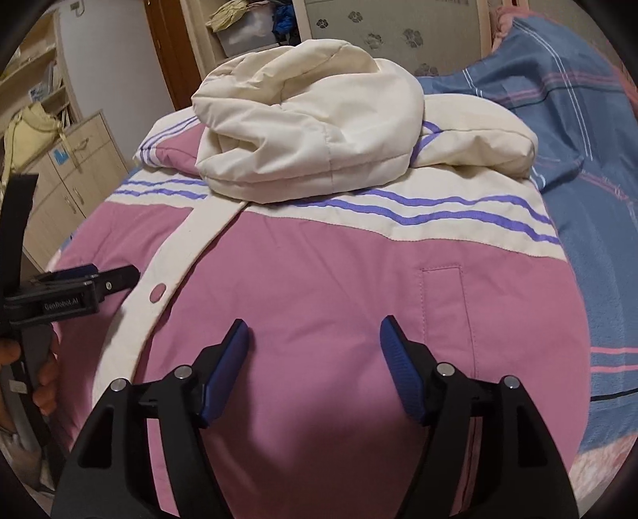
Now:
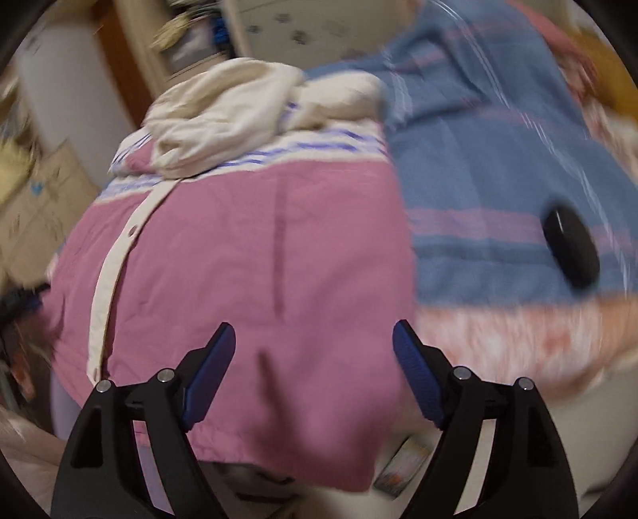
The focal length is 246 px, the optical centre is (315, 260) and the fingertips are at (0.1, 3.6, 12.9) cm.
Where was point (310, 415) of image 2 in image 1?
out of view
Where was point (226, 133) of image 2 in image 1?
[343, 144]
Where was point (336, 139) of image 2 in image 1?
[509, 209]
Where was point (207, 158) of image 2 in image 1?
[306, 180]
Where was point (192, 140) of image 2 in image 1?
[281, 142]
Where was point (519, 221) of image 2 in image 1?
out of view
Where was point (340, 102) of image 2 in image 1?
[519, 151]
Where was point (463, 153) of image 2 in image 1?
[604, 246]
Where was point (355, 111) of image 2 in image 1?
[524, 166]
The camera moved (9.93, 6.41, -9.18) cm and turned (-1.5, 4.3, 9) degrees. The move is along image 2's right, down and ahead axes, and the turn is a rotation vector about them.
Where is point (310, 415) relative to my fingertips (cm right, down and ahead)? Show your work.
Match in image 1: out of view, so can't triangulate
Depth by eye ≈ 10.9 cm
Right of the camera ≈ -0.3 cm
Down from the camera ≈ 8.0 cm
Offset = (right, down, depth) - fingertips = (-0.3, 8.0, 10.9) - (0.1, 3.6, 12.9) = (-0.4, 4.4, -2.0) cm
Between the fingers? no
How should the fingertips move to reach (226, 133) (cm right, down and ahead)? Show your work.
Match in image 1: (343, 144)
Lens distortion: too large to triangulate
Depth by eye ≈ 24.6 cm
Right of the camera ≈ -10.4 cm
Down from the camera ≈ -14.8 cm
Offset = (right, down, depth) - fingertips = (-10.4, -14.8, 24.6) - (0.1, 3.6, 12.9) = (-10.5, -18.4, 11.7) cm
Between the fingers? no
